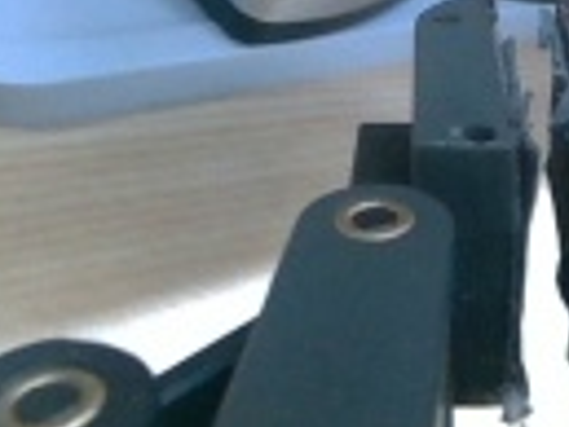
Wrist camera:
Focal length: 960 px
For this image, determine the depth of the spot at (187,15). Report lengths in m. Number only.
0.193
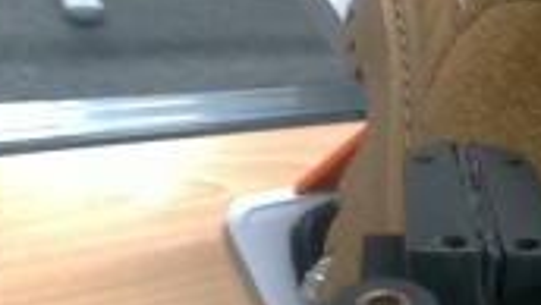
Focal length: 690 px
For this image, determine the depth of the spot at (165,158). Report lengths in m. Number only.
0.419
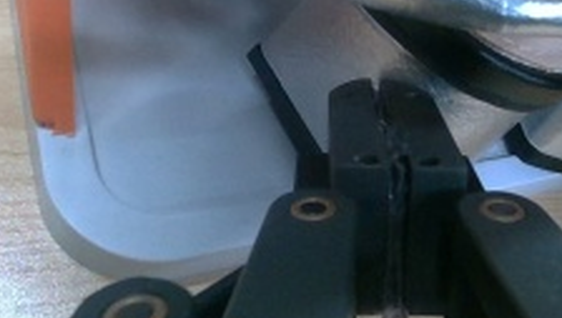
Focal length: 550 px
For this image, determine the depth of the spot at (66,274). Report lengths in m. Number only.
0.109
